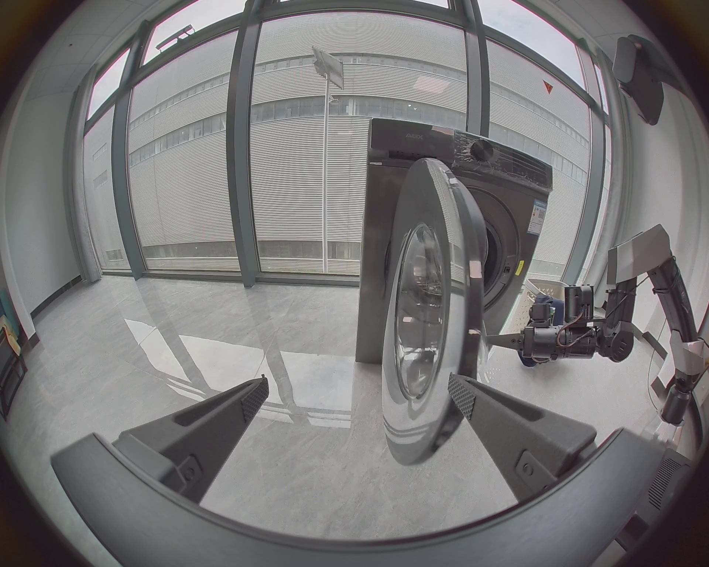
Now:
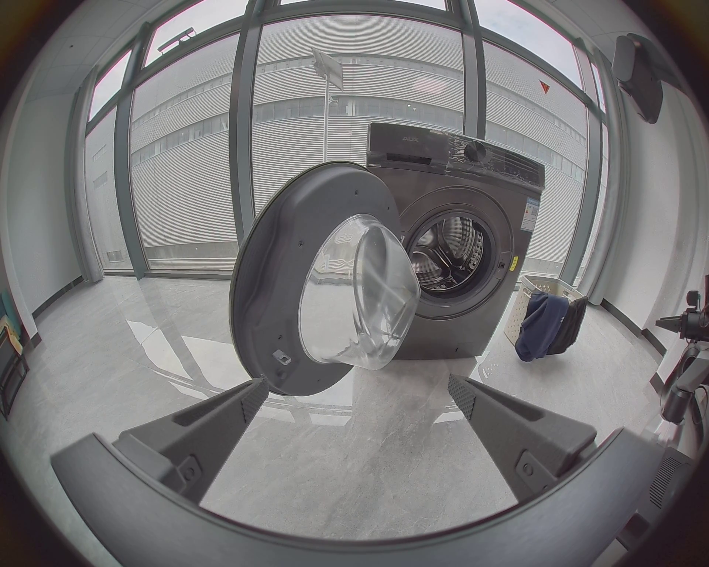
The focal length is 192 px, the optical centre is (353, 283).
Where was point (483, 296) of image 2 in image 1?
[488, 300]
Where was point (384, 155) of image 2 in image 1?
[386, 153]
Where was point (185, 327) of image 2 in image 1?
[183, 329]
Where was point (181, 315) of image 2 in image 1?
[179, 317]
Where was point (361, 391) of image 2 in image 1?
[361, 398]
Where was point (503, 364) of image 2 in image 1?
[506, 368]
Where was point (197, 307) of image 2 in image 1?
[195, 308]
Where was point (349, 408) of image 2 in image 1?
[349, 413]
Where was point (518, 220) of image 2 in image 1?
[525, 223]
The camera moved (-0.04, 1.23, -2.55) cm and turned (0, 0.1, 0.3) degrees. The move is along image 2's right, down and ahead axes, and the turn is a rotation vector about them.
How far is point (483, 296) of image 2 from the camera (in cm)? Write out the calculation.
In image 1: (488, 300)
Lens distortion: too large to triangulate
Depth ~ 62.2 cm
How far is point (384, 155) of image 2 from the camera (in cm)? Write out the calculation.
In image 1: (386, 153)
Lens distortion: too large to triangulate
Depth ~ 43.9 cm
